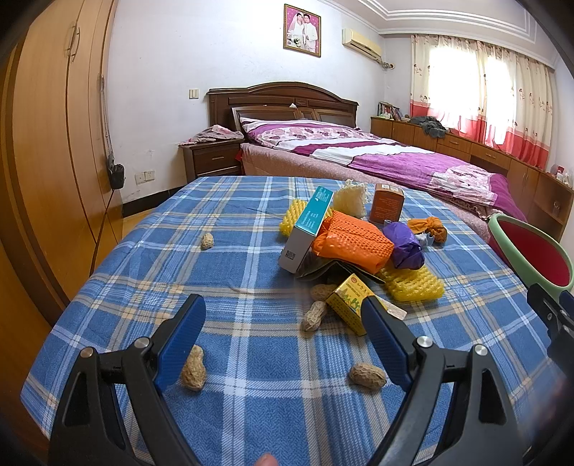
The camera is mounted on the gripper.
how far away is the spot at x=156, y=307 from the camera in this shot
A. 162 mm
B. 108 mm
A
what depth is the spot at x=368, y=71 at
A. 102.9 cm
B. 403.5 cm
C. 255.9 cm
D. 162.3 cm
C
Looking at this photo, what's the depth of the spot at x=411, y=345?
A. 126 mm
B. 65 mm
B
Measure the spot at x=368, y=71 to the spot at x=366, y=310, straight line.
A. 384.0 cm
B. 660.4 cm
A
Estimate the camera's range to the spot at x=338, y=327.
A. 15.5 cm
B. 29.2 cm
A
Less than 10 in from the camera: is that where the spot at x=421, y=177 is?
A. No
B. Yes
A
